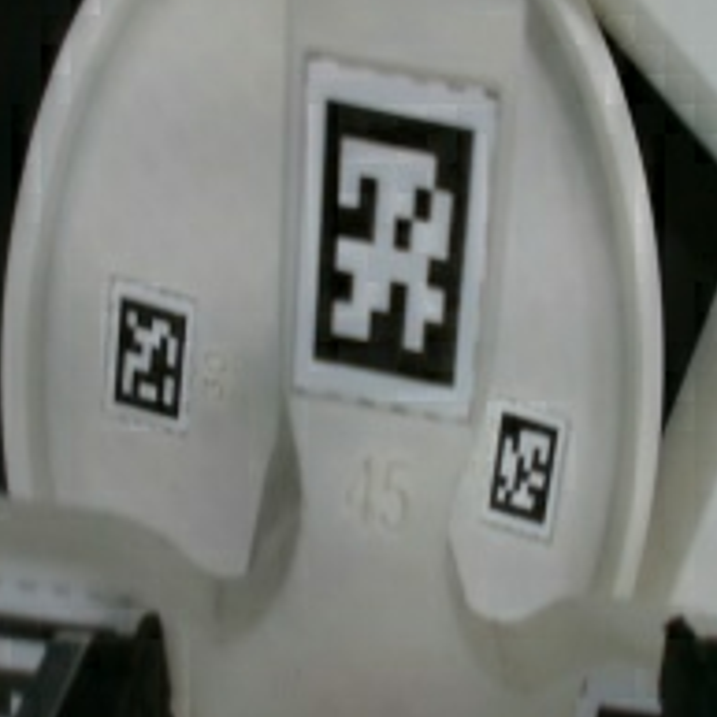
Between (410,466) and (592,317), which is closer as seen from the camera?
(410,466)

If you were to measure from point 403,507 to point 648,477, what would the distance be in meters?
0.142

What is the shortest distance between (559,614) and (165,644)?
0.060m

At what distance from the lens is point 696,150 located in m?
0.194

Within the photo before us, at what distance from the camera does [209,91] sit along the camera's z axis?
0.592 ft

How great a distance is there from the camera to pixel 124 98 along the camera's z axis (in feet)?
0.586

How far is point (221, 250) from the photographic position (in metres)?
0.187

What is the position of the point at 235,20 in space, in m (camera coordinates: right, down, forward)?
(-0.037, -0.057, 0.178)

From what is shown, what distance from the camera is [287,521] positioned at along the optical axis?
0.089 m

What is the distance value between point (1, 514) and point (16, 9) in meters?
0.127

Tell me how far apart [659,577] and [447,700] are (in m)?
0.134

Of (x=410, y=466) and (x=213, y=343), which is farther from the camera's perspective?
(x=213, y=343)

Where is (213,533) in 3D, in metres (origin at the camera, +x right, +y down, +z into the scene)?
(-0.049, 0.033, 0.200)

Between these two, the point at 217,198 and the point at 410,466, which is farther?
the point at 217,198

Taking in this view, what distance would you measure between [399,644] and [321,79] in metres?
0.046

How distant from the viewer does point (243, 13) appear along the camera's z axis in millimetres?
178

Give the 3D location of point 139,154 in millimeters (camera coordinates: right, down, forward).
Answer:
(-67, -35, 182)

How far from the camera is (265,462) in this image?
0.647 feet

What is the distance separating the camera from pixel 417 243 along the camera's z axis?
0.078 meters

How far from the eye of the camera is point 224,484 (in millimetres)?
198

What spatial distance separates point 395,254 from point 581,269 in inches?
5.33
